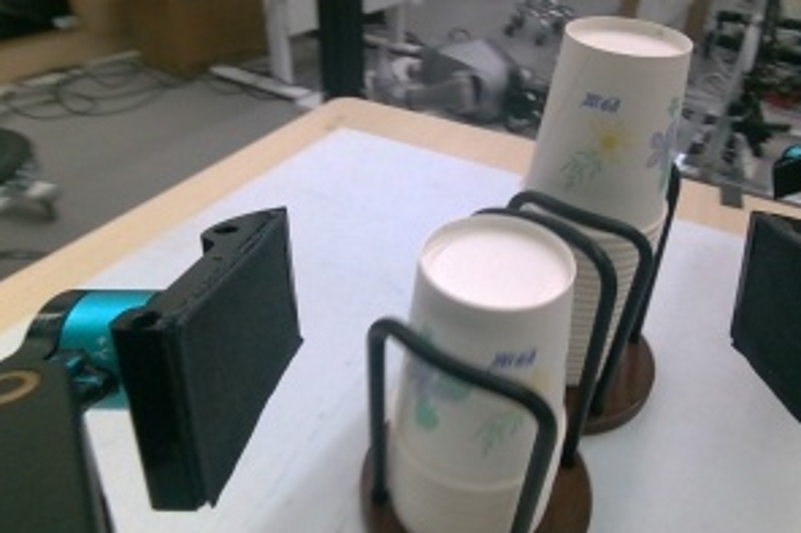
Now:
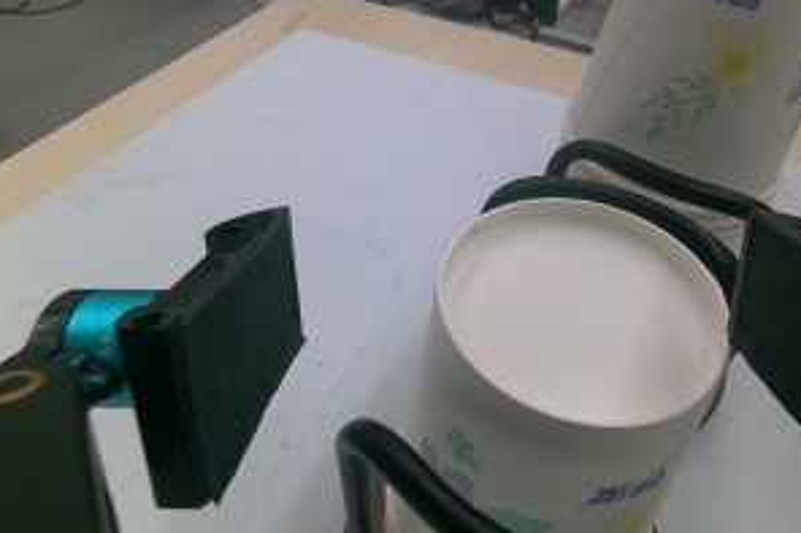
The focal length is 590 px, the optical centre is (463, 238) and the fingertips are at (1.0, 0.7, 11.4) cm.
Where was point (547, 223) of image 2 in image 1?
[488, 231]
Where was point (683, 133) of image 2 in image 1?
[585, 185]
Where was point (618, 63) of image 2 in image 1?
[546, 144]
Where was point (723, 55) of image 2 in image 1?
[602, 138]
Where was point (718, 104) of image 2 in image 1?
[603, 167]
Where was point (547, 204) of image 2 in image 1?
[488, 218]
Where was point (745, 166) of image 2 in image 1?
[625, 207]
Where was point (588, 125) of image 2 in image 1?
[533, 183]
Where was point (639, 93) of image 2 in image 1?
[559, 161]
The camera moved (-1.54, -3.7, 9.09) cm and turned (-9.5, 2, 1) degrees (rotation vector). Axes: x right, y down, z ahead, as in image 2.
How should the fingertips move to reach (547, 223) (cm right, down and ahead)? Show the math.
Match in image 1: (488, 231)
Lens distortion: small
Without the rotation = (488, 231) rotated by (9.5, -2, -1) degrees = (467, 132)
Disparity in y = 132 - 223 = -91 px
Pixels from centre = 132 - 238 = -106 px
Depth = (focal length * move down - pixels from centre * move ahead) / disparity = (590 * (-3.7) - (-106) * 9.09) / (-91) = (-2183 - (-963.54)) / (-91) = -1219.46 / (-91) = 13.4 cm
Right of the camera = (x - centre x) * depth / focal length = (547 - 463) * 13.4 / 590 = 1.9 cm
Down from the camera = (y - centre y) * depth / focal length = (223 - 238) * 13.4 / 590 = -0.3 cm
Offset = (right, down, depth) - fingertips = (1.9, -0.3, 13.4) - (1.0, 0.7, 11.4) = (0.9, -1.0, 2.0) cm
If I closed now, would that point be between the fingertips? no
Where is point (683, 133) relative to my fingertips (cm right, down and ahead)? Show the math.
Match in image 1: (585, 185)
Lens distortion: small
Without the rotation = (585, 185) rotated by (9.5, -2, -1) degrees = (565, 83)
Disparity in x = 565 - 683 = -118 px
Pixels from centre = 565 - 463 = 102 px
Depth = (focal length * move right - pixels from centre * move ahead) / disparity = (590 * (-1.54) - 102 * 9.09) / (-118) = (-908.6 - 927.18) / (-118) = -1835.78 / (-118) = 15.6 cm
Right of the camera = (x - centre x) * depth / focal length = (683 - 463) * 15.6 / 590 = 5.8 cm
Down from the camera = (y - centre y) * depth / focal length = (133 - 238) * 15.6 / 590 = -2.8 cm
Offset = (right, down, depth) - fingertips = (5.8, -2.8, 15.6) - (1.0, 0.7, 11.4) = (4.8, -3.5, 4.2) cm
If I closed now, would that point be between the fingertips? no
